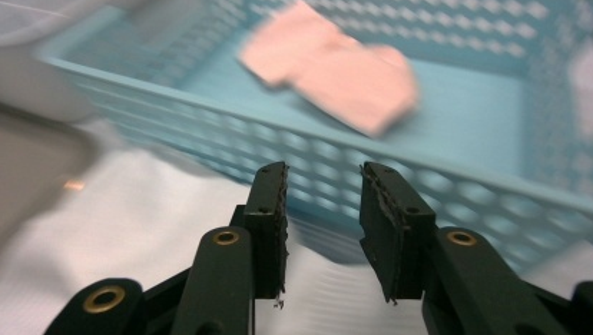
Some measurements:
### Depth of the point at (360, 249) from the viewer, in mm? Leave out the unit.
178

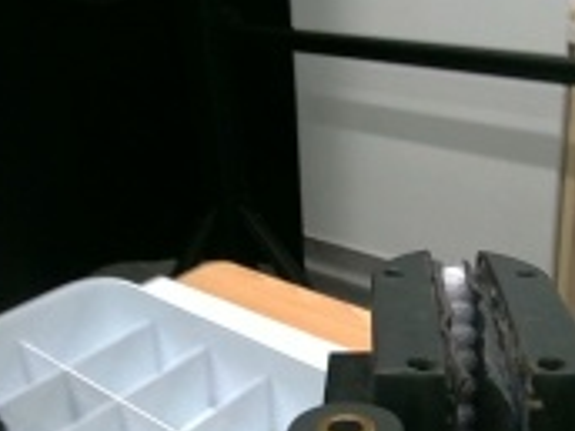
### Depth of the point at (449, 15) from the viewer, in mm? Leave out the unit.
1500

